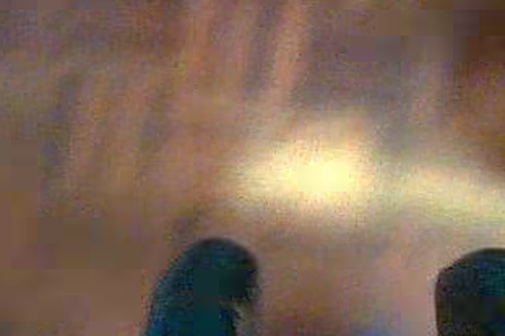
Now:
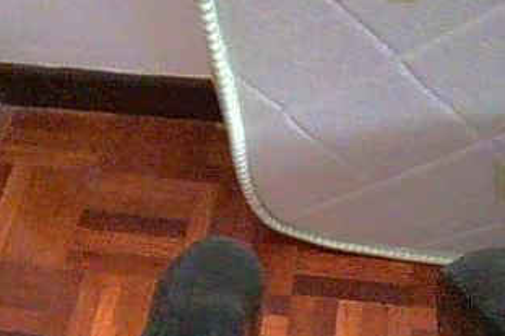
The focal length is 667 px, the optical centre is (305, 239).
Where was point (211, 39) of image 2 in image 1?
out of view
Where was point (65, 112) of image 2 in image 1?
out of view
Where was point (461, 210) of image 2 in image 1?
out of view
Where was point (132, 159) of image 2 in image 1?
out of view
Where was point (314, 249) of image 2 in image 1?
out of view
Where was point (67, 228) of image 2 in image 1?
out of view
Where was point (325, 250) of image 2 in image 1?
out of view
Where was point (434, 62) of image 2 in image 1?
out of view
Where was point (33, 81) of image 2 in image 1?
out of view
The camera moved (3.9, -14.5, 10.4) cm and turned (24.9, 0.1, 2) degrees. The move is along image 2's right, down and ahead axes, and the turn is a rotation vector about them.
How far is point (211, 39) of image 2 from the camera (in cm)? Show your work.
In image 1: out of view, so can't triangulate
Depth ~ 43.2 cm
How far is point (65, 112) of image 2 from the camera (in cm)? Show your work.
In image 1: out of view, so can't triangulate
Depth ~ 79.5 cm
